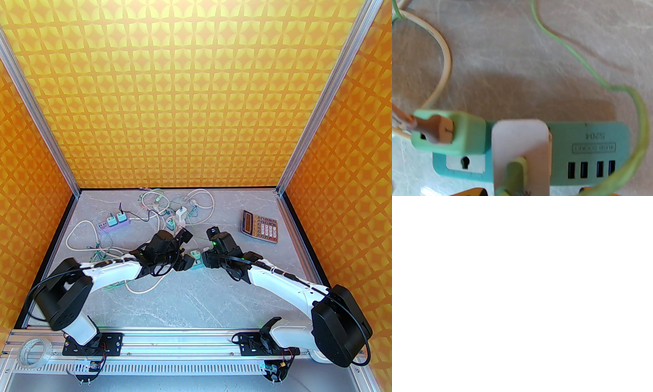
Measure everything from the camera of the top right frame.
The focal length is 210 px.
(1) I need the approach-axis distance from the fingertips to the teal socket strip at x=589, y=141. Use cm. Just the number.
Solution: 5.0
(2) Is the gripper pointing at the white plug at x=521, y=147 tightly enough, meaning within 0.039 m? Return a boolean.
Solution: True
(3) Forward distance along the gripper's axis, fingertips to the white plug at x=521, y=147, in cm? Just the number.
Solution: 1.5
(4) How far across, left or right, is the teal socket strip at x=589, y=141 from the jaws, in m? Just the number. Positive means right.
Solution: 0.043
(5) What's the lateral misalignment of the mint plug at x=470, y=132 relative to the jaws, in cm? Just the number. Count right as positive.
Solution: -3.5
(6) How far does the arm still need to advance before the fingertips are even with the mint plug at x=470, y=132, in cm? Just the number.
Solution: 3.1
